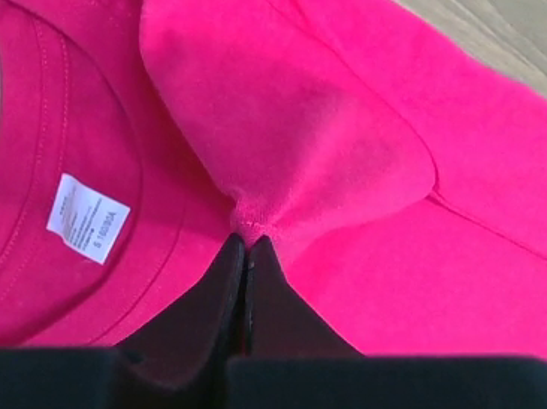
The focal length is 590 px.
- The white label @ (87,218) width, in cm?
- 2.4 centimeters.
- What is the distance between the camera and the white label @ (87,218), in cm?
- 23.3 centimeters.
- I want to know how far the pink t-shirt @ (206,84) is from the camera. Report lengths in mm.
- 250 millimeters.
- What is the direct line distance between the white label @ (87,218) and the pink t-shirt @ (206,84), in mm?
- 74 millimeters.
